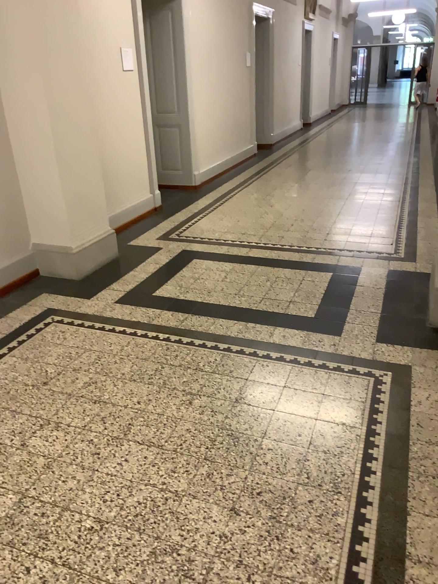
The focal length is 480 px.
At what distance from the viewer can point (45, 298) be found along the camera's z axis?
360cm

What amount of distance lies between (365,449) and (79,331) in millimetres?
1903

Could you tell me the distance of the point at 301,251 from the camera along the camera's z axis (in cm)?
433

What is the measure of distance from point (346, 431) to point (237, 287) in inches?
66.5

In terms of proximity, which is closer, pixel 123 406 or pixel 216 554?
pixel 216 554

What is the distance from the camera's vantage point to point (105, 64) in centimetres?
434

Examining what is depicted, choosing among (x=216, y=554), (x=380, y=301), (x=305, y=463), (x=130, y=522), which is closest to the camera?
(x=216, y=554)

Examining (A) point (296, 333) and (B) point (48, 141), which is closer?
(A) point (296, 333)

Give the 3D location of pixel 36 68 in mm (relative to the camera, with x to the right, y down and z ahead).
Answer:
(-1249, -1511, 3303)

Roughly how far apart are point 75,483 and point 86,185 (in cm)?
262

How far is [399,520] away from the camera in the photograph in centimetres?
174

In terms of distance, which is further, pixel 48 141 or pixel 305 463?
pixel 48 141

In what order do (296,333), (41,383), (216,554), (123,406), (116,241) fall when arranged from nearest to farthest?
1. (216,554)
2. (123,406)
3. (41,383)
4. (296,333)
5. (116,241)

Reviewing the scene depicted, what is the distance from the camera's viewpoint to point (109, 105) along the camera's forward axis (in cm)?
459

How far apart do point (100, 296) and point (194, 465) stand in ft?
6.20

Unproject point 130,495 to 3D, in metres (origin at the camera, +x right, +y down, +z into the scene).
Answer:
(-0.35, 0.80, 1.88)

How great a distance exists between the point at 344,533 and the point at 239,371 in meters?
1.08

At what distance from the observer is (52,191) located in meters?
3.66

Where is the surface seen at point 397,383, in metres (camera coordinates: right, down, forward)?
(0.91, 0.48, 2.49)

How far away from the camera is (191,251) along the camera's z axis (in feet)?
14.5

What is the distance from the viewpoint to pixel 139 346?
2916 mm

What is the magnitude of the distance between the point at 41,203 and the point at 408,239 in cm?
320

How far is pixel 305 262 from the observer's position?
409 cm
